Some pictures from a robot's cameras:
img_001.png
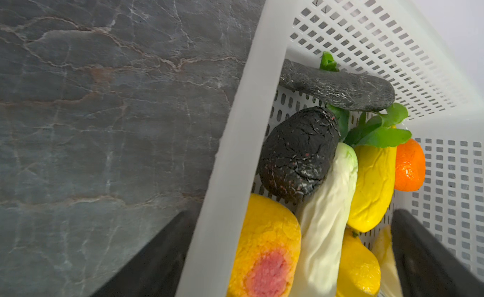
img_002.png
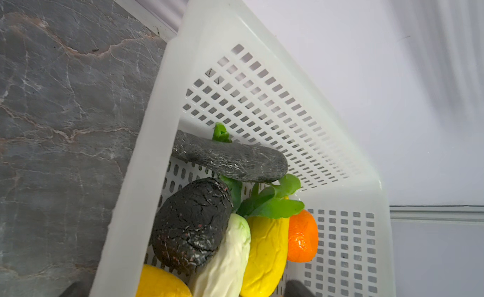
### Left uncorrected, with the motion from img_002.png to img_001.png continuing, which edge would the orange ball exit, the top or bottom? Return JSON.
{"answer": "top"}

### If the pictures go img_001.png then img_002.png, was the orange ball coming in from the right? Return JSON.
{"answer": "yes"}

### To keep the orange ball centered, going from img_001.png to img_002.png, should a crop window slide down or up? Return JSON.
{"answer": "down"}

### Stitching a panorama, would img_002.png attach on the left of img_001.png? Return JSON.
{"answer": "no"}

